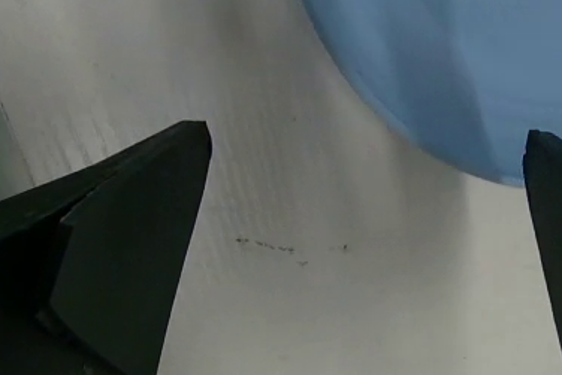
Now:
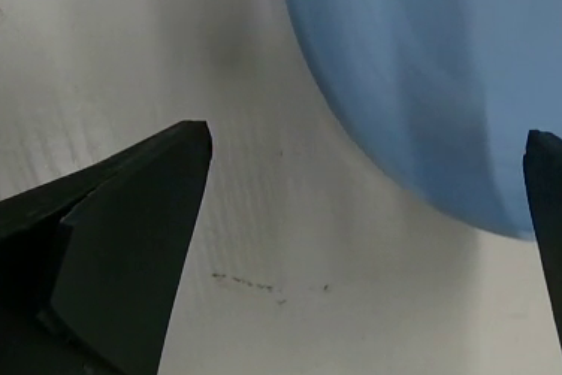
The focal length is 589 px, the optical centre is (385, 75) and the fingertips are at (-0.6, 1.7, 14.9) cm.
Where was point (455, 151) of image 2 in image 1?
[448, 104]
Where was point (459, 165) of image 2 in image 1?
[452, 116]
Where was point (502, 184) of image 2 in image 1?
[492, 133]
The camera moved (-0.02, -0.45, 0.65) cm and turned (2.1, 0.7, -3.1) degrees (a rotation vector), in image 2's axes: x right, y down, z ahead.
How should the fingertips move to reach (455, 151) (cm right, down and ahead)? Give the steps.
Match in image 1: (448, 104)
Lens distortion: too large to triangulate
Depth ≈ 17.5 cm
Right of the camera = (x − centre x) × depth / focal length = (455 − 385) × 17.5 / 589 = 2.1 cm
Down from the camera = (y − centre y) × depth / focal length = (151 − 75) × 17.5 / 589 = 2.3 cm
Offset = (right, down, depth) − fingertips = (2.1, 2.3, 17.5) − (-0.6, 1.7, 14.9) = (2.7, 0.6, 2.6) cm
Between the fingers? no
